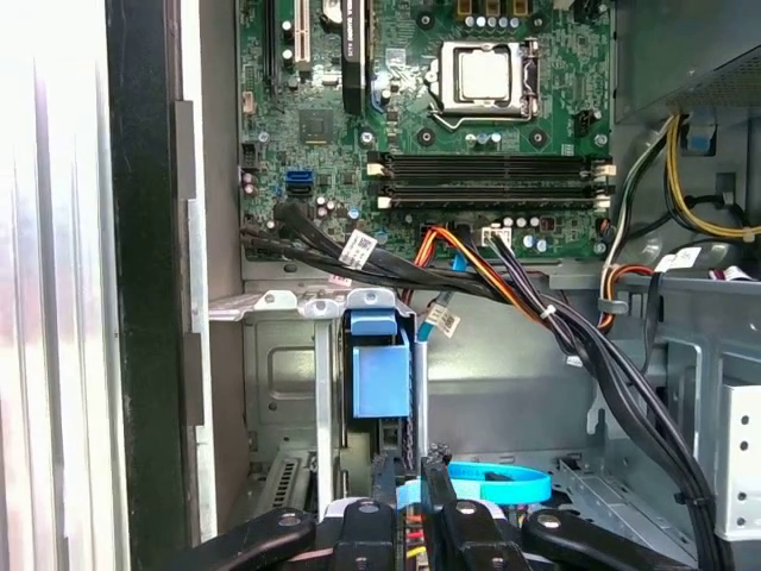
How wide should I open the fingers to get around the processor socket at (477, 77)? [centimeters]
The processor socket at (477, 77): about 5 cm.

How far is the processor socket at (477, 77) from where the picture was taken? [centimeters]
It's about 30 cm away.

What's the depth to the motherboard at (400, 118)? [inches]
About 12 in from the camera.

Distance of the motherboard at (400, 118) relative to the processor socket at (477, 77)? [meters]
That's roughly 0.06 m.

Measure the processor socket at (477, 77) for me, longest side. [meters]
0.07 m end to end.

